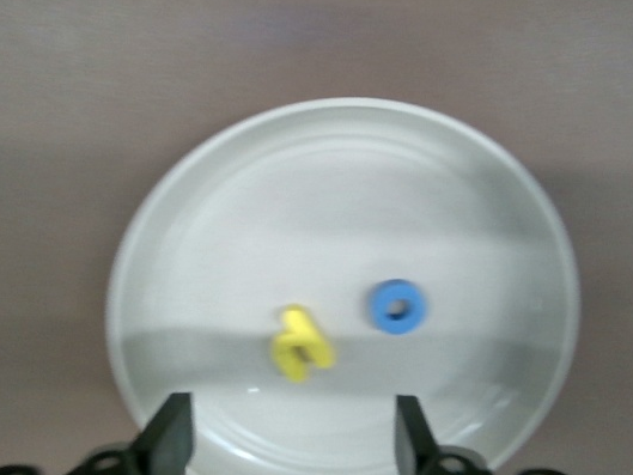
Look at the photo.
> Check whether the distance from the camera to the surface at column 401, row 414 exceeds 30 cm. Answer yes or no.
no
